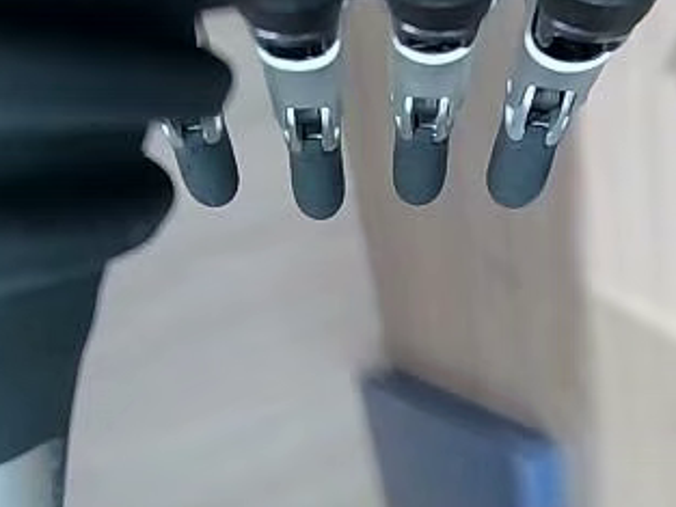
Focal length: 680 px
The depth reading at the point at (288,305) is 55 cm.
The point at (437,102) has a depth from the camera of 17 cm.
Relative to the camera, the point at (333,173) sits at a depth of 20 cm.
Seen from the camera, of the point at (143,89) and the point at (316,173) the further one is the point at (316,173).
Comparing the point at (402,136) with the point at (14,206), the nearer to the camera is the point at (14,206).
